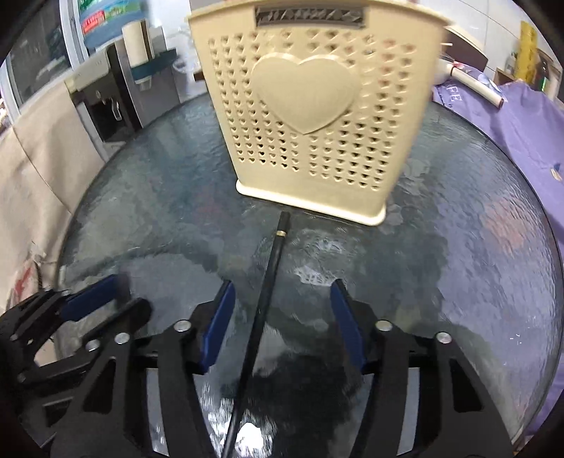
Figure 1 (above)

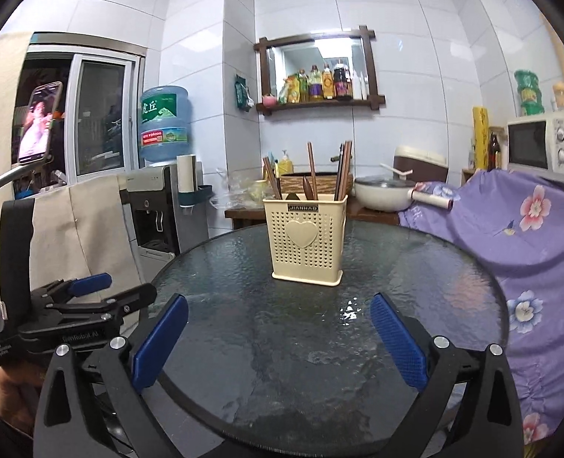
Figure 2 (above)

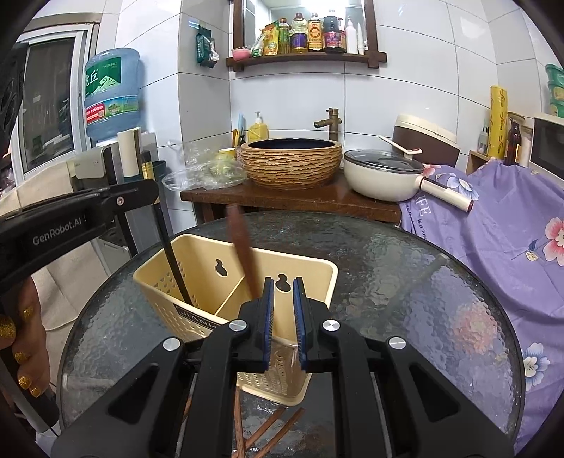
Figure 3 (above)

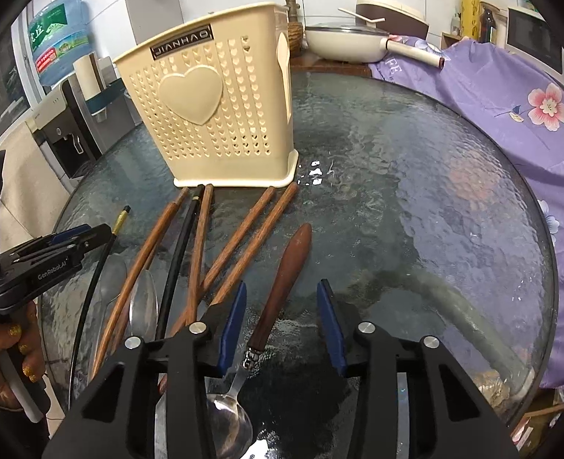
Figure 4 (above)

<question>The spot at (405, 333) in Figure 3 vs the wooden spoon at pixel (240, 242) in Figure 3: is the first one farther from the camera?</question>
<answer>yes</answer>
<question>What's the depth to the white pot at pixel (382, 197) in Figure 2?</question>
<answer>I'd estimate 33.1 in.</answer>
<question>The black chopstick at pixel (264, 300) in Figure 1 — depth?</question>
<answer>It's roughly 5.3 in from the lens.</answer>
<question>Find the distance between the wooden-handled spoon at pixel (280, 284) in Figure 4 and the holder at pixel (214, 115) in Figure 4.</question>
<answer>Straight line: 5.3 in.</answer>
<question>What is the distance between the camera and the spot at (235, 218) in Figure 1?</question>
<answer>I'd estimate 7.0 in.</answer>
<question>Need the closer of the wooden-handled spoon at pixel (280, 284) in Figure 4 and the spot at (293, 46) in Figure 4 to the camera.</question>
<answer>Should be the wooden-handled spoon at pixel (280, 284) in Figure 4.</answer>
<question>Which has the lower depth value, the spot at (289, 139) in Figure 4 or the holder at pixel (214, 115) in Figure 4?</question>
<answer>Should be the holder at pixel (214, 115) in Figure 4.</answer>
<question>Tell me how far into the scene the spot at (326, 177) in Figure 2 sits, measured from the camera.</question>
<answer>I'd say 36.8 in.</answer>
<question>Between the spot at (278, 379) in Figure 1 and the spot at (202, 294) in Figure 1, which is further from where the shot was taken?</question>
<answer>It would be the spot at (202, 294) in Figure 1.</answer>
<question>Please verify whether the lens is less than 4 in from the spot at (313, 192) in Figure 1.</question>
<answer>no</answer>
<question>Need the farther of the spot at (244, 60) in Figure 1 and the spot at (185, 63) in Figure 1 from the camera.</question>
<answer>It's the spot at (185, 63) in Figure 1.</answer>
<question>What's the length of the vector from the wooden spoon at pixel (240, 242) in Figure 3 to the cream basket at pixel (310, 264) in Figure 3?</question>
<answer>Looks like 2.1 in.</answer>
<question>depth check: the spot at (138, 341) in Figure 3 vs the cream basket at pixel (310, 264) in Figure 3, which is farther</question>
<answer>Farther: the spot at (138, 341) in Figure 3</answer>
